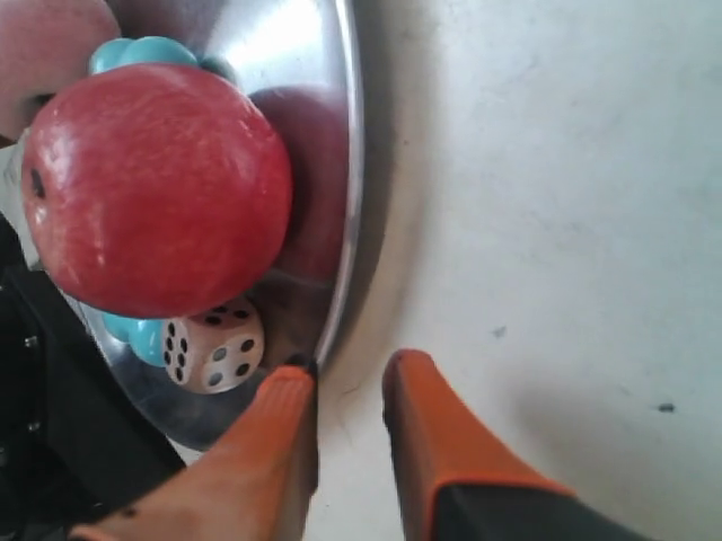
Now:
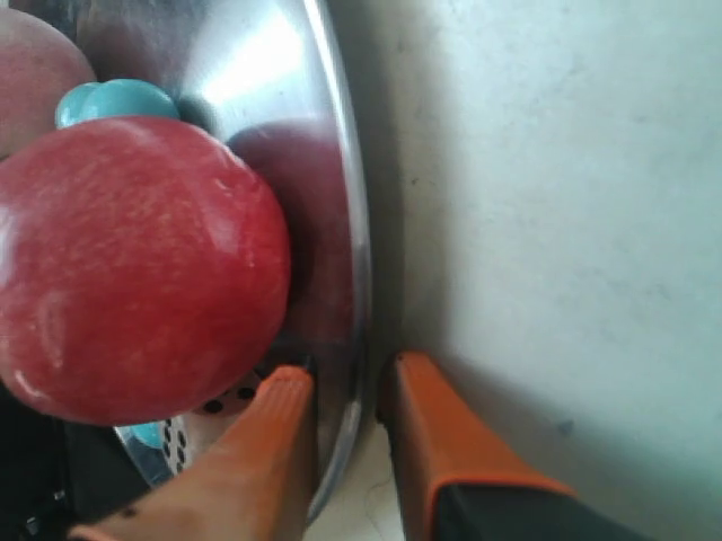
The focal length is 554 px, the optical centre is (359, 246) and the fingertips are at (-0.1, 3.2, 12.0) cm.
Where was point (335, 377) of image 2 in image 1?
[315, 310]
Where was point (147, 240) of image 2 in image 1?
[188, 158]
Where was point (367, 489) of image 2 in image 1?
[338, 395]
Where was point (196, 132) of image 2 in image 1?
[226, 83]
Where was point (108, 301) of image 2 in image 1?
[154, 202]
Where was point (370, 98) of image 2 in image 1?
[376, 72]
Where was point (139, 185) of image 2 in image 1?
[184, 115]
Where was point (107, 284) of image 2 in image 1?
[154, 189]
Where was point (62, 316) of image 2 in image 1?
[115, 211]
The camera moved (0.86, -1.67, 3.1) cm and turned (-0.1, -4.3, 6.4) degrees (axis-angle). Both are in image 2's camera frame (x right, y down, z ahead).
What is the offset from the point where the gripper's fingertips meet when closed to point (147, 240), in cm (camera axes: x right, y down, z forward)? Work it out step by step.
Match in image 1: (188, 158)
Lens distortion: small
With the camera's turn undone = (188, 158) rotated by (0.1, 4.3, -6.4) degrees = (224, 176)
Disparity in x = 224 − 147 = 77 px
Pixels from centre = 224 − 359 = -135 px
Depth = (focal length × move right − pixels from centre × move ahead) ÷ disparity = (554 × 0.86 − (-135) × 3.1) ÷ 77 = (476.44 − (-418.5)) ÷ 77 = 894.94 ÷ 77 = 11.6 cm
Right of the camera = (x − centre x) × depth ÷ focal length = (147 − 359) × 11.6 ÷ 554 = -4.4 cm
Down from the camera = (y − centre y) × depth ÷ focal length = (240 − 246) × 11.6 ÷ 554 = -0.1 cm
From the fingertips = (right, down, depth) − fingertips = (-4.4, -0.1, 11.6) − (-0.1, 3.2, 12.0) = (-4.3, -3.3, -0.4) cm
Would closing now pinch that exact spot? no
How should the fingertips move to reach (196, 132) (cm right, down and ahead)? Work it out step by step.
Match in image 1: (226, 83)
Lens distortion: small
With the camera's turn undone = (226, 83) rotated by (0.1, 4.3, -6.4) degrees = (252, 98)
Disparity in x = 252 − 196 = 56 px
Pixels from centre = 252 − 359 = -107 px
Depth = (focal length × move right − pixels from centre × move ahead) ÷ disparity = (554 × 0.86 − (-107) × 3.1) ÷ 56 = (476.44 − (-331.7)) ÷ 56 = 808.14 ÷ 56 = 14.4 cm
Right of the camera = (x − centre x) × depth ÷ focal length = (196 − 359) × 14.4 ÷ 554 = -4.2 cm
Down from the camera = (y − centre y) × depth ÷ focal length = (132 − 246) × 14.4 ÷ 554 = -3.0 cm
From the fingertips = (right, down, depth) − fingertips = (-4.2, -3.0, 14.4) − (-0.1, 3.2, 12.0) = (-4.1, -6.2, 2.4) cm
Would closing now pinch that exact spot? no
